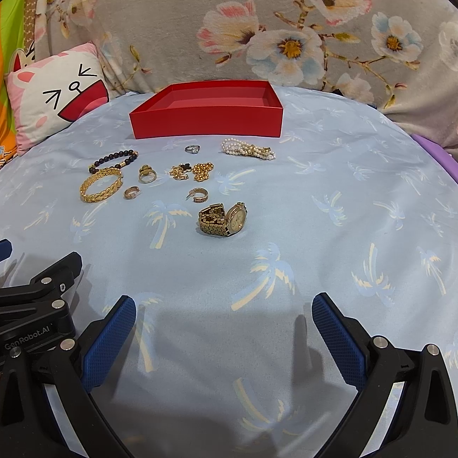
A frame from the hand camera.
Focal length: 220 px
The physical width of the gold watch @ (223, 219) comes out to 4 centimeters.
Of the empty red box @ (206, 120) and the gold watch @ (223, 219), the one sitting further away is the empty red box.
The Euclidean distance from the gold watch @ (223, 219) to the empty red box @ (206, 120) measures 21 centimeters.
